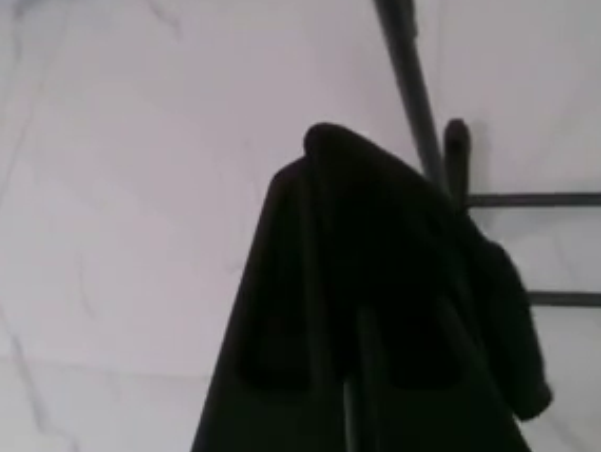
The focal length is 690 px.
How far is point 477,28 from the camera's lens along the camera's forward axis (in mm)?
1123

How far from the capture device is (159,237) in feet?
3.711

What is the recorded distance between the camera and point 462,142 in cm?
101.1

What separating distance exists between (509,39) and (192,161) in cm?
55.7

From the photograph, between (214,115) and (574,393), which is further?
(214,115)

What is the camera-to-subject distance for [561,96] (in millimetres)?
1032

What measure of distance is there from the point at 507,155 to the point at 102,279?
2.200 feet

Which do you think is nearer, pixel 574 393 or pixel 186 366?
pixel 574 393

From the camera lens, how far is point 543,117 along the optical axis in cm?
102.8

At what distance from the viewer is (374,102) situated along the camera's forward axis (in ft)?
3.684

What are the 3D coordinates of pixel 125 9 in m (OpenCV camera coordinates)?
(-0.363, -0.447, 1.379)

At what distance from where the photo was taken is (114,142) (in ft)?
4.073

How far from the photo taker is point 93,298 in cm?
111.9

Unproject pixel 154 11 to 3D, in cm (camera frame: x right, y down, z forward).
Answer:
(-29.6, -43.4, 135.4)

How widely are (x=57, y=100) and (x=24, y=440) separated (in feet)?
2.118

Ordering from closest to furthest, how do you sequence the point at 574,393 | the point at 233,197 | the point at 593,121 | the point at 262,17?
the point at 574,393 → the point at 593,121 → the point at 233,197 → the point at 262,17

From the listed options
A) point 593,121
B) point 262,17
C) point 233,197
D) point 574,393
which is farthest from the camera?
point 262,17

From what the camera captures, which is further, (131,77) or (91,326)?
(131,77)

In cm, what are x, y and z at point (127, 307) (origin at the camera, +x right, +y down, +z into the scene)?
(-27.9, 13.0, 109.5)

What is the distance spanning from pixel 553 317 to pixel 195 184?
593 millimetres

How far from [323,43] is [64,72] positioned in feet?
1.776

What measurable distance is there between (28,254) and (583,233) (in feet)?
2.944

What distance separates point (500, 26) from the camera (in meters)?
1.111
